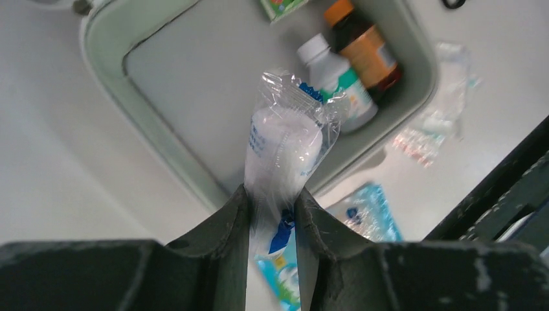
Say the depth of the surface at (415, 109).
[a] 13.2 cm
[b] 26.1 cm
[b] 26.1 cm

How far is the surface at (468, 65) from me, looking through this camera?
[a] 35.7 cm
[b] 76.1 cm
[a] 35.7 cm

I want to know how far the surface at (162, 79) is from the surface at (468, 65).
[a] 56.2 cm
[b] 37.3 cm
[b] 37.3 cm

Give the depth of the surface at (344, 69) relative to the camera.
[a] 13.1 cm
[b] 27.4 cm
[b] 27.4 cm

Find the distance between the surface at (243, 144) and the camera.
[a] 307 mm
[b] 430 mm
[a] 307 mm

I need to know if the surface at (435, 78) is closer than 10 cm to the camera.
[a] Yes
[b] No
[b] No

